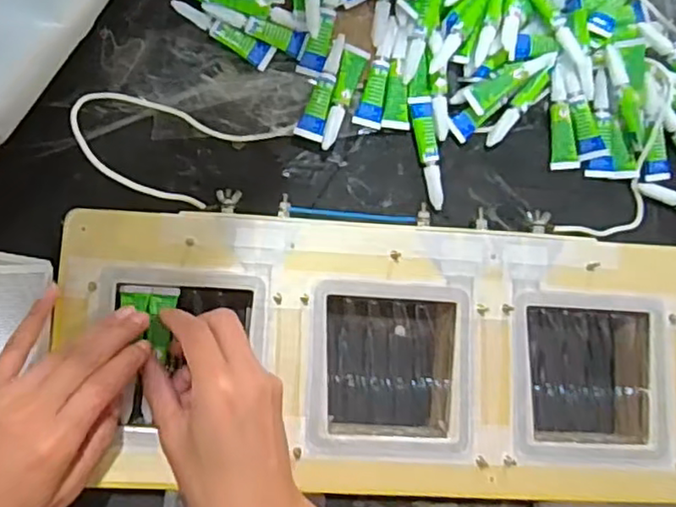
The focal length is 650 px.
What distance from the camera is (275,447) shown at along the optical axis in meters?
0.359

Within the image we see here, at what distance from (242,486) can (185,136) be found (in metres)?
0.235

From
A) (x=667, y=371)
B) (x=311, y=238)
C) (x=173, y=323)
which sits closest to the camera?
(x=173, y=323)

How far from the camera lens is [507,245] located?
1.495 feet

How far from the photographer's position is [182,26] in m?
0.453

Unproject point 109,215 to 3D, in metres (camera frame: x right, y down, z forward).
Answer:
(-0.146, -0.024, 0.395)

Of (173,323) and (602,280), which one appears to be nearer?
(173,323)

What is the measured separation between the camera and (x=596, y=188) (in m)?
0.521

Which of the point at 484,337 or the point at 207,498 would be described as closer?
the point at 207,498

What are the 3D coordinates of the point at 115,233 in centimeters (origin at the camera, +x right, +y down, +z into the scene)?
(-14.3, -1.3, 39.6)

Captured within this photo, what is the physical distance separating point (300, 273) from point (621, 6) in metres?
0.327

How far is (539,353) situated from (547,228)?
87mm

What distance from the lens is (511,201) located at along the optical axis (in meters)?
0.503

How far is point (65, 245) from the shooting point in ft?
1.286

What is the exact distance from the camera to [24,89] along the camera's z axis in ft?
1.197

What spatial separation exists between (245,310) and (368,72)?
195 mm

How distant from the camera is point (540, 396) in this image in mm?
463

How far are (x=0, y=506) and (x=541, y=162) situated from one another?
42.3 centimetres

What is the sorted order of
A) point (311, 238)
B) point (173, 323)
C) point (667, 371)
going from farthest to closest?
point (667, 371) → point (311, 238) → point (173, 323)

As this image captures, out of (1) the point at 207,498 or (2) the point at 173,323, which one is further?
(2) the point at 173,323

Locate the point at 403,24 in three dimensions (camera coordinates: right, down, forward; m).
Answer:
(0.046, -0.168, 0.466)

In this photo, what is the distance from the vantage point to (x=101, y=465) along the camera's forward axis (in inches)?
15.08

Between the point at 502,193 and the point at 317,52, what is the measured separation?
17.2 cm
